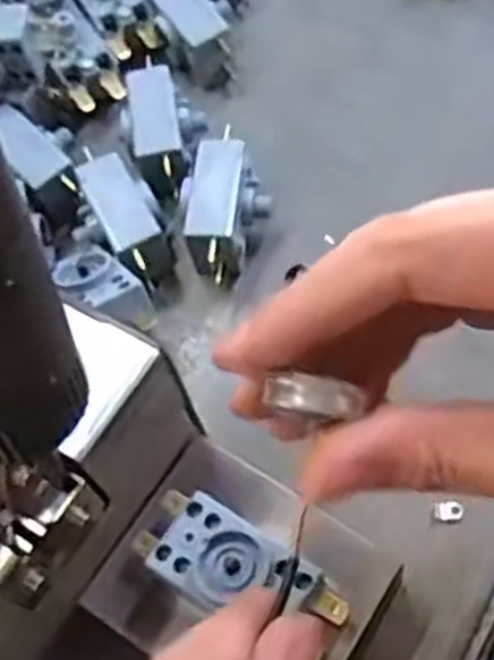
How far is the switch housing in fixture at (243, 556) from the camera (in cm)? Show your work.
Edge pixels: (159, 504), (343, 625)
Physical size ≈ 6.7 cm
Apparent size = √((343 - 159)² + (625 - 504)²) = 220 px
Focal length ≈ 890 px
Distance = focal length · physical size / apparent size = 890 · 6.7 / 220 = 27.1 cm
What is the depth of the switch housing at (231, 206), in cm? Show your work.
Edge pixels: (245, 143), (201, 276)
Physical size ≈ 5.6 cm
Apparent size = √((245 - 201)² + (276 - 143)²) = 140 px
Distance = focal length · physical size / apparent size = 890 · 5.6 / 140 = 35.6 cm
